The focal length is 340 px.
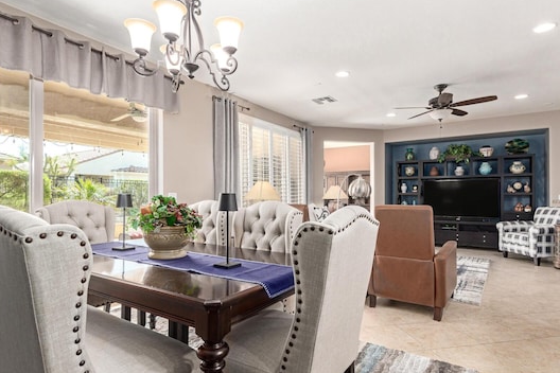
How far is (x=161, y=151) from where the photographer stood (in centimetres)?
392

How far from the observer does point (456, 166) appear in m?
7.14

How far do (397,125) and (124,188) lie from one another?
5.63m

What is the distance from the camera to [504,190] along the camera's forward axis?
662 centimetres

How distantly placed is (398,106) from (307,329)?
531 cm

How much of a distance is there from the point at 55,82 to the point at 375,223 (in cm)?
291

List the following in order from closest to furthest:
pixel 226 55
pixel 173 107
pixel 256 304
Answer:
pixel 256 304 → pixel 226 55 → pixel 173 107

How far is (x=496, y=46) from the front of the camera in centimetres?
345

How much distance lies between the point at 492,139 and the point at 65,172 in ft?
24.4

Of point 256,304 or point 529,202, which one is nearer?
point 256,304

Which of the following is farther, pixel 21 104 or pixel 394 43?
pixel 394 43

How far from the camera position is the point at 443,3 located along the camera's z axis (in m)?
2.70

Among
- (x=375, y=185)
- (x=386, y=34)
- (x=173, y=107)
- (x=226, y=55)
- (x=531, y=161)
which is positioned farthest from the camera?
(x=375, y=185)

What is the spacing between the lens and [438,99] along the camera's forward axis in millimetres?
4474

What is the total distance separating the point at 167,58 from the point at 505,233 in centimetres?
593

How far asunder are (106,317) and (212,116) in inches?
134

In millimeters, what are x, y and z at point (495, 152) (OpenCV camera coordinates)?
(4374, -690, 6961)

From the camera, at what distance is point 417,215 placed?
289 centimetres

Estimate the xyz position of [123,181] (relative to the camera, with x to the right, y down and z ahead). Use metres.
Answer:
(-1.68, -0.05, 3.68)

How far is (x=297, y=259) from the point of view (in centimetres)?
110

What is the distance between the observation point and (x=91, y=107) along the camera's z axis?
3424 millimetres

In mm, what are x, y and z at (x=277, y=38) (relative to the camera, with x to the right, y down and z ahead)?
(-25, -1387, 3282)

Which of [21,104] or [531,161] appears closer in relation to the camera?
[21,104]
